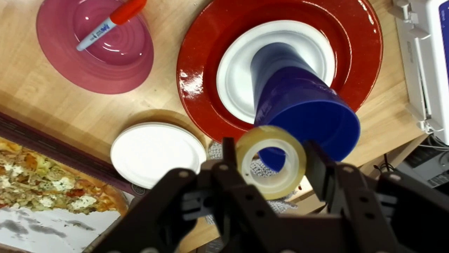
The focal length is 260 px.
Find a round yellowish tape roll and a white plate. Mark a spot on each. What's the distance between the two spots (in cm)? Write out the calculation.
Round yellowish tape roll: pixel (265, 136), depth ≈ 15.3 cm
White plate: pixel (155, 148), depth ≈ 42.1 cm
Difference in the image plane ≈ 14.1 cm
Depth difference = 42.1 - 15.3 = 26.8 cm
Total distance = √(difference in the image plane² + depth difference²) = √(14.1² + 26.8²) = 30.3 cm
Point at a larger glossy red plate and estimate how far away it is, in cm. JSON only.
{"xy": [345, 20], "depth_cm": 29.0}
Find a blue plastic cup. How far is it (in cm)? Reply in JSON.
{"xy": [328, 127], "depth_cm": 25.8}
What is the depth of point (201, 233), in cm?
61.8
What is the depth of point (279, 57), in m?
0.294
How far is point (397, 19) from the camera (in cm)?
30.0
